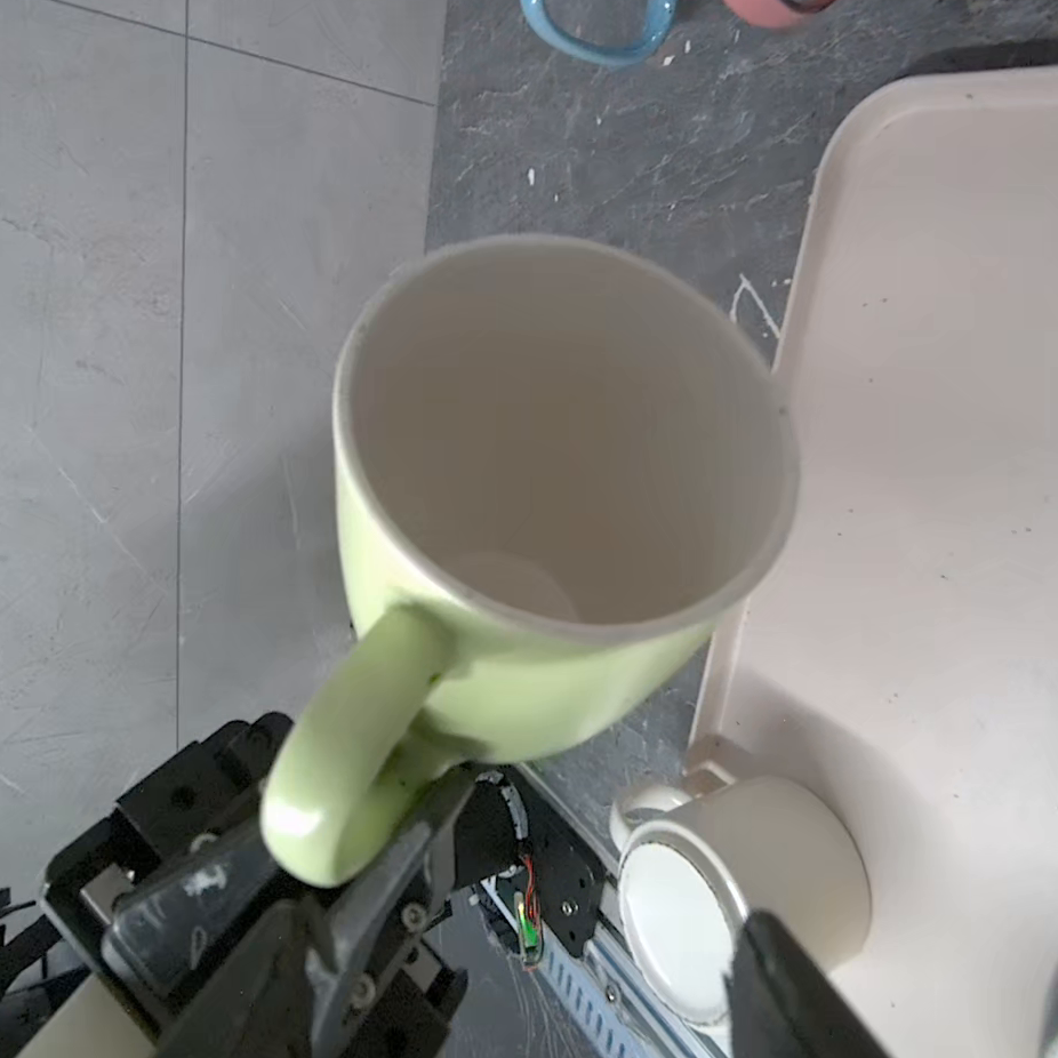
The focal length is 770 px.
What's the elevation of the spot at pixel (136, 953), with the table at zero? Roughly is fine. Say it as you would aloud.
twenty-nine centimetres
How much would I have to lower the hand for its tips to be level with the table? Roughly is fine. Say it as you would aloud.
twenty-six centimetres
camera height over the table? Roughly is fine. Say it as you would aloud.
thirty-two centimetres
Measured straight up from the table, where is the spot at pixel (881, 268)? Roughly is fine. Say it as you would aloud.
zero centimetres
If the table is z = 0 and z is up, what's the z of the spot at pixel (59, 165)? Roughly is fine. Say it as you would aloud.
twenty-six centimetres
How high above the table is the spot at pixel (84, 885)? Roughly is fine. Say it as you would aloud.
thirty centimetres
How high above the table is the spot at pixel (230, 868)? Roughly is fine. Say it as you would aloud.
twenty-seven centimetres
